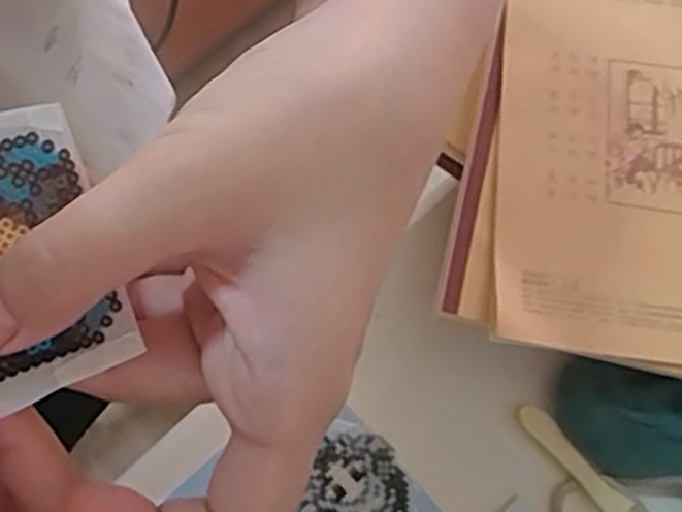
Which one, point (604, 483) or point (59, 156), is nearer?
point (59, 156)

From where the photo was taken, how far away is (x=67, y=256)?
0.14 metres

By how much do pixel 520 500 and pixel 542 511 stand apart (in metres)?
0.01

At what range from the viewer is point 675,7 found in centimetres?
51.4

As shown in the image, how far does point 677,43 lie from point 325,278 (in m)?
0.43

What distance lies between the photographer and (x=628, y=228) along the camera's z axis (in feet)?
1.54

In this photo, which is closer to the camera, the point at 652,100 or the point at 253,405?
the point at 253,405

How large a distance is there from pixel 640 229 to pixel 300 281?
369mm

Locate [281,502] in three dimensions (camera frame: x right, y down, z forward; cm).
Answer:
(-1.2, 5.0, 15.9)

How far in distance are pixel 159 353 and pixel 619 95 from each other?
402mm

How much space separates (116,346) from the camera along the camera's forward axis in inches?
6.50

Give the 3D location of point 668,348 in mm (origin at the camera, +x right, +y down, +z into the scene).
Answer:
(178, 51, 452)

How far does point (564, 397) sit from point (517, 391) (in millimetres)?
29

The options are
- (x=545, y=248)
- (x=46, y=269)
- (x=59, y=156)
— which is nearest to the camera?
(x=46, y=269)

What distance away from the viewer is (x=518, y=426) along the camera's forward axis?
0.50m

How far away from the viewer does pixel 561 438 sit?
500mm

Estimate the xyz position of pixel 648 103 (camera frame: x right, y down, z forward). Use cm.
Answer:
(18.3, -9.1, 49.2)

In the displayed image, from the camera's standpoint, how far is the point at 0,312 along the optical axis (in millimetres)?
148

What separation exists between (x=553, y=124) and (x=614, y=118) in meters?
0.04

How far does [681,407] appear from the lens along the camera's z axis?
1.582 ft

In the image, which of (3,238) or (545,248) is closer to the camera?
(3,238)

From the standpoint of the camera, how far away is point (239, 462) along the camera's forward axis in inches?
6.31

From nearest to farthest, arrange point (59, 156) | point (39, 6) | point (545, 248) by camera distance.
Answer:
1. point (59, 156)
2. point (39, 6)
3. point (545, 248)
